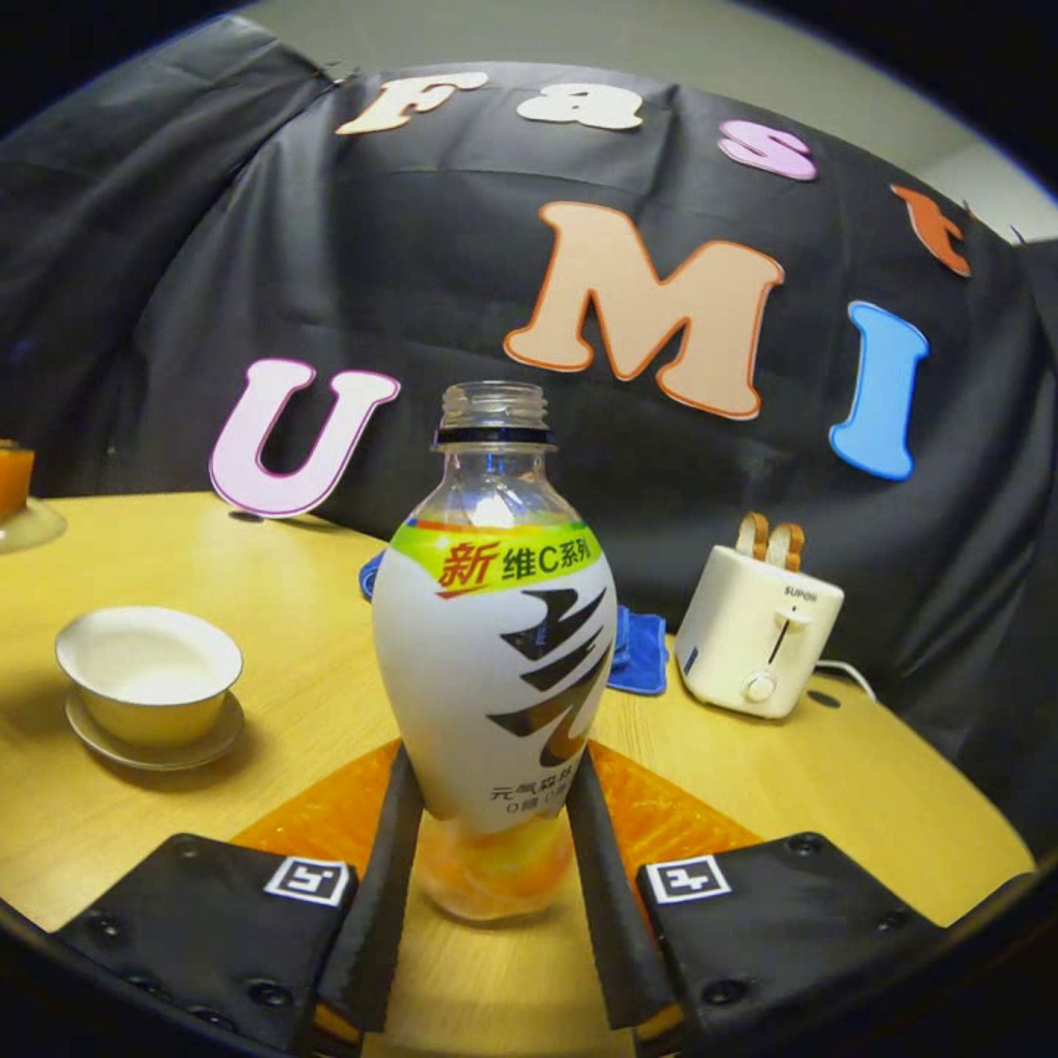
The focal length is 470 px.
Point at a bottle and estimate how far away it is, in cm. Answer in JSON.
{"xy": [497, 597], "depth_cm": 8.7}
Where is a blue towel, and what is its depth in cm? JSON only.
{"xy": [641, 659], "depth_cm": 46.8}
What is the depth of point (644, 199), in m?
0.485
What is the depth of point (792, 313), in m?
0.475
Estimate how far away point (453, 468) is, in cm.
10.3
